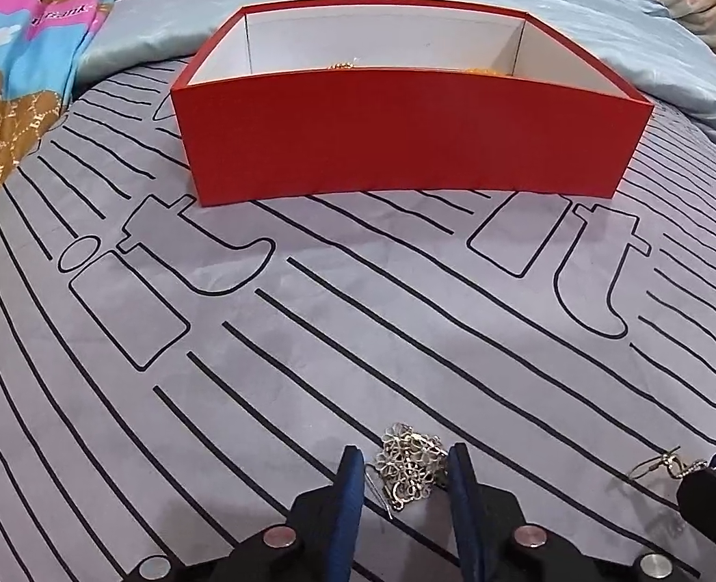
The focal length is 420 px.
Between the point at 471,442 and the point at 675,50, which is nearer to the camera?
the point at 471,442

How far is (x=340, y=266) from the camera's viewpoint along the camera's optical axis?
172 millimetres

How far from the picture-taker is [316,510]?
0.273 ft

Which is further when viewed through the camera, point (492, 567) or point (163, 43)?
point (163, 43)

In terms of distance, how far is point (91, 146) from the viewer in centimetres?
25.6

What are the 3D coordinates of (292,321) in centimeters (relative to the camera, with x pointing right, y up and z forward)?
(-2.5, -1.1, 15.6)

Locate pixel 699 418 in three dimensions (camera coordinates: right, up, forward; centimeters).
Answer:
(14.0, -4.8, 12.4)

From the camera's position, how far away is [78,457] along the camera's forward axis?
121 millimetres

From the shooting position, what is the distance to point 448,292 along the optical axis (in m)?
0.16

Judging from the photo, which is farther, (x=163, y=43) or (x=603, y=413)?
(x=163, y=43)

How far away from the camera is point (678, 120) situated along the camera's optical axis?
12.47 inches

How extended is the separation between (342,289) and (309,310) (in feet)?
0.05

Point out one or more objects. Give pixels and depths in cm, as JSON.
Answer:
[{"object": "striped grey bedsheet", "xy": [471, 348], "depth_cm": 14.8}, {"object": "silver filigree earring", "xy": [409, 466], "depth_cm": 12.1}]

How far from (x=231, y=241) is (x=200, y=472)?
0.332ft

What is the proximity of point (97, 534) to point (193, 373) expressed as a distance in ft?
0.23

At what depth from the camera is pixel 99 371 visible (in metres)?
0.14

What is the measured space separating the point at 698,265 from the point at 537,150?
0.11m

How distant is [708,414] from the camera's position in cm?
12.5
